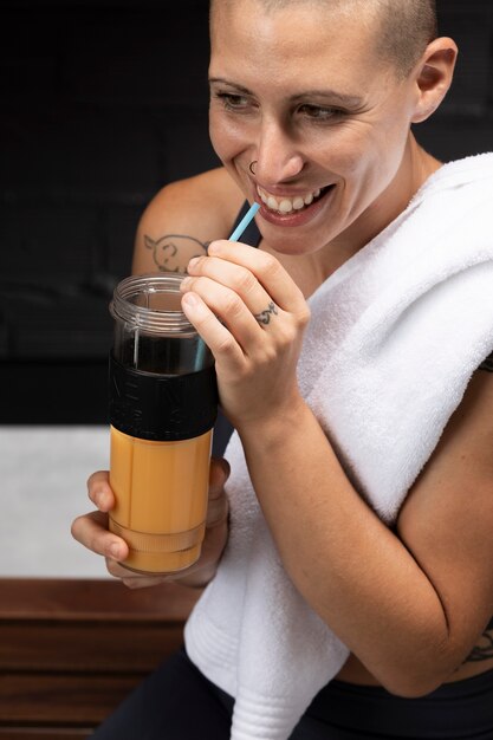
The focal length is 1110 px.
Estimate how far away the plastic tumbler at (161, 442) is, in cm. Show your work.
Edge pixels: (161, 276), (161, 574)
True size ≈ 24.8 cm
Apparent size = 574 - 276 = 298 px
Distance = focal length * true size / apparent size = 1110 * 24.8 / 298 = 92.4 cm
